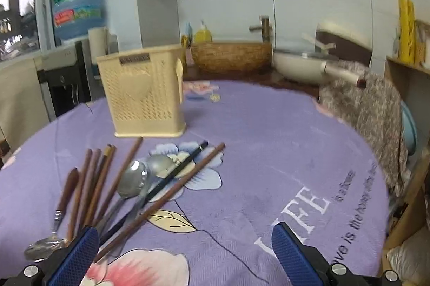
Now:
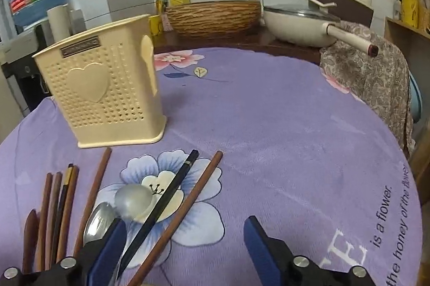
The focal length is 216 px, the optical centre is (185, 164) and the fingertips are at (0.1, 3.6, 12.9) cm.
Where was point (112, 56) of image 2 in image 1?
[156, 70]
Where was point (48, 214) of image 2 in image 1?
[88, 172]
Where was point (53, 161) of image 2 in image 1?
[92, 143]
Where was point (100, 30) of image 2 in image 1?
[150, 50]
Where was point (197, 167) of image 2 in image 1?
[206, 151]
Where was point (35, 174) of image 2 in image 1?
[74, 151]
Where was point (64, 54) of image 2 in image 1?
[121, 63]
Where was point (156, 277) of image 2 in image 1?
[170, 206]
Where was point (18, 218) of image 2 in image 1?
[58, 176]
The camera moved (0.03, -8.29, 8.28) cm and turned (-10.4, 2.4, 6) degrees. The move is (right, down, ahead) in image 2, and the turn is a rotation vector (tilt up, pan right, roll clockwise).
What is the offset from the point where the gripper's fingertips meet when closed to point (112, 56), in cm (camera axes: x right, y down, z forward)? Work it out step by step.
In image 1: (156, 70)
Lens distortion: too large to triangulate
Depth by eye ≈ 19.5 cm
Right of the camera ≈ -7.6 cm
Down from the camera ≈ -11.2 cm
From the fingertips = (right, down, depth) − fingertips = (-7.6, -11.2, 19.5) − (0.1, 3.6, 12.9) = (-7.7, -14.8, 6.6) cm
Between the fingers? no
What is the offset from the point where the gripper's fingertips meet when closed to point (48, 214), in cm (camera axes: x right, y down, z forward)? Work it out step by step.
In image 1: (88, 172)
Lens distortion: too large to triangulate
Depth by eye ≈ 20.9 cm
Right of the camera ≈ -15.9 cm
Down from the camera ≈ 5.8 cm
From the fingertips = (right, down, depth) − fingertips = (-15.9, 5.8, 20.9) − (0.1, 3.6, 12.9) = (-16.0, 2.2, 8.0) cm
Between the fingers? no
